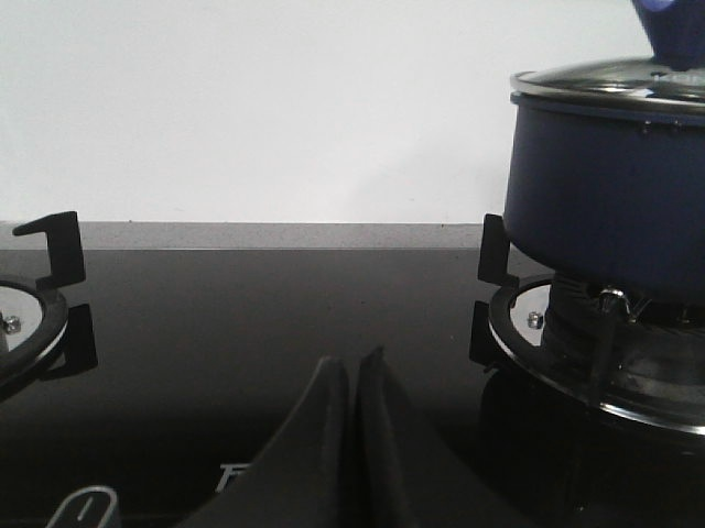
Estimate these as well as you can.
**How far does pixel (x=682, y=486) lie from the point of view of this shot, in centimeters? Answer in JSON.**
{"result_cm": 22.7}

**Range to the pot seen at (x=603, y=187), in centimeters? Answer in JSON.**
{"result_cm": 25.1}

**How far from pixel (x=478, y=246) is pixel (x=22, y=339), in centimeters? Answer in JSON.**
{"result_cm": 36.5}

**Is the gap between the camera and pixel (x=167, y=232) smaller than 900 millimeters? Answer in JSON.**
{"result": true}

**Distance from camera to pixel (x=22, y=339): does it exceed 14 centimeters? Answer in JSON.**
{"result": true}

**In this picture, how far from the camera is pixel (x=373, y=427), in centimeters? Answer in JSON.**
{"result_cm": 8.2}

